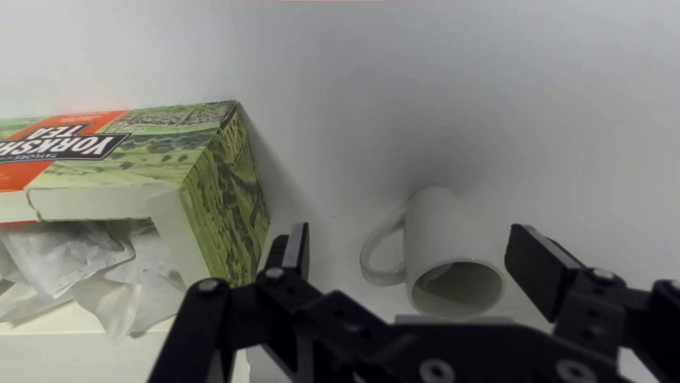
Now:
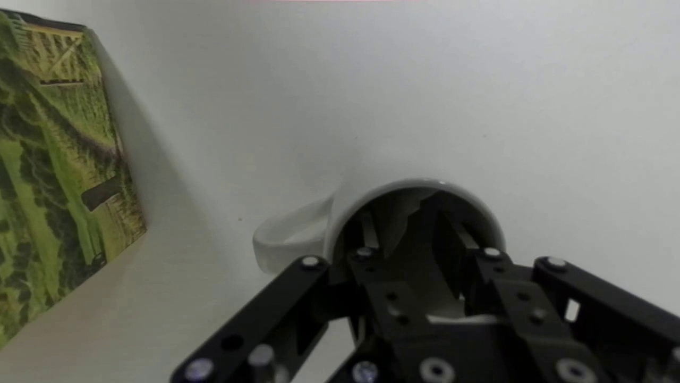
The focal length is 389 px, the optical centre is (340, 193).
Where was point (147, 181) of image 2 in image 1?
[272, 194]
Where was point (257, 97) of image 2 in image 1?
[353, 146]
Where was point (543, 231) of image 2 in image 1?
[540, 228]
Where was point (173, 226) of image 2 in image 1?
[288, 220]
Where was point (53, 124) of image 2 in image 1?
[238, 187]
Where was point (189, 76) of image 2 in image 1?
[306, 133]
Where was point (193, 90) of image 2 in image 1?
[308, 141]
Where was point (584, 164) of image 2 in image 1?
[576, 190]
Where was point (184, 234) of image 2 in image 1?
[294, 224]
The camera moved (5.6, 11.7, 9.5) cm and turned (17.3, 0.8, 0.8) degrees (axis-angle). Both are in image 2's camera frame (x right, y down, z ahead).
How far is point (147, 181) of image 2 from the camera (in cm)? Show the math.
In image 1: (272, 194)
Lens distortion: small
Without the rotation = (272, 194) rotated by (-17.3, -0.8, -0.8) degrees = (264, 316)
Disparity in y = 316 - 181 = 135 px
Pixels from centre = 316 - 193 = 123 px
Depth = (focal length * move down - pixels from centre * move ahead) / disparity = (389 * 11.7 - 123 * 9.5) / 135 = (4551.3 - 1168.5) / 135 = 3382.8 / 135 = 25.1 cm
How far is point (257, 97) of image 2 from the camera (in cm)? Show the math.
In image 1: (353, 146)
Lens distortion: small
Without the rotation = (353, 146) rotated by (-17.3, -0.8, -0.8) degrees = (348, 264)
Disparity in y = 264 - 97 = 167 px
Pixels from centre = 264 - 193 = 71 px
Depth = (focal length * move down - pixels from centre * move ahead) / disparity = (389 * 11.7 - 71 * 9.5) / 167 = (4551.3 - 674.5) / 167 = 3876.8 / 167 = 23.2 cm
